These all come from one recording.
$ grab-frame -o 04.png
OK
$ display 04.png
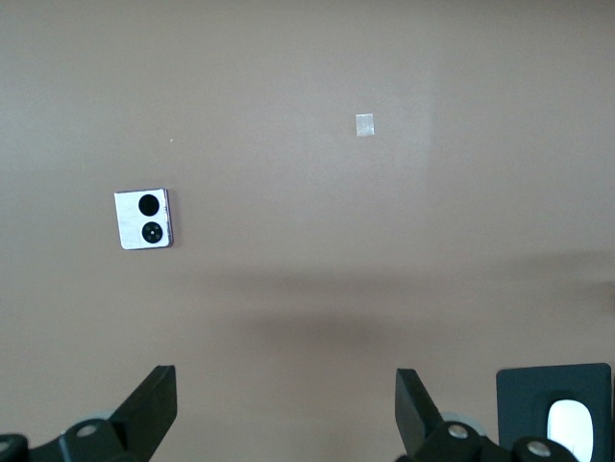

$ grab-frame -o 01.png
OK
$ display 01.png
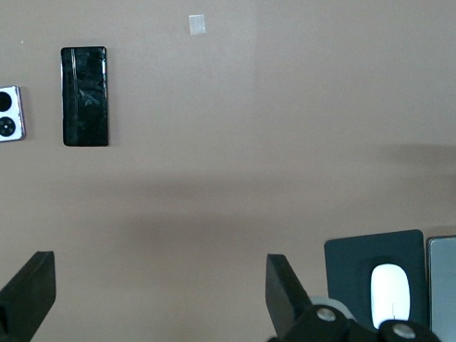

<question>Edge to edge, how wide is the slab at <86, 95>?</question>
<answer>~7.1 centimetres</answer>
